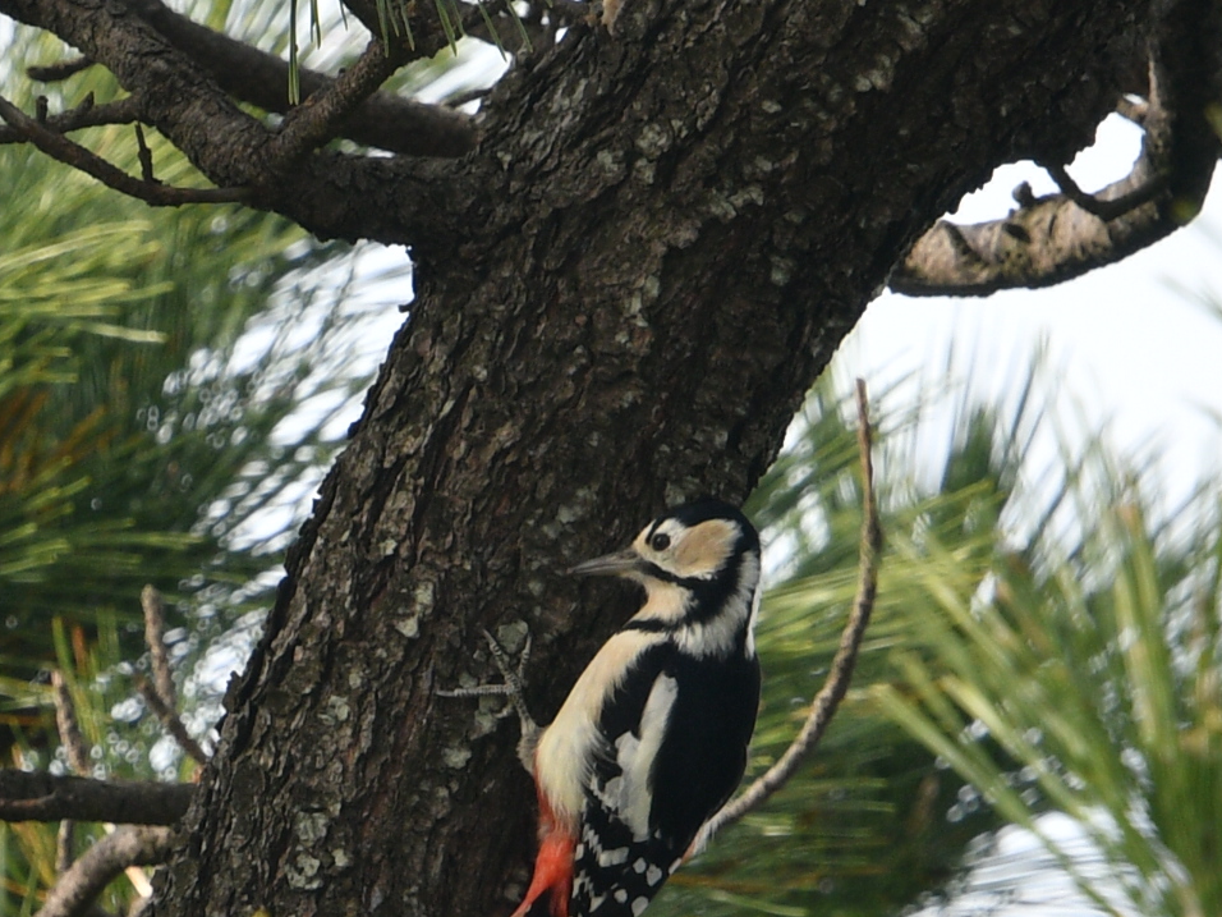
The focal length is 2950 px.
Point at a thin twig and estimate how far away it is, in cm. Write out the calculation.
Position in the image: (843, 649)
Edge pixels: (696, 852), (866, 380)
Apparent size = √((866 - 696)² + (852 - 380)²) = 502 px
Real size ≈ 19.0 cm
Depth = focal length · real size / apparent size = 2950 · 19.0 / 502 = 111.7 cm
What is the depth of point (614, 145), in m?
1.093
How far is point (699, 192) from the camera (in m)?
1.090
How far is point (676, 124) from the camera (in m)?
1.087
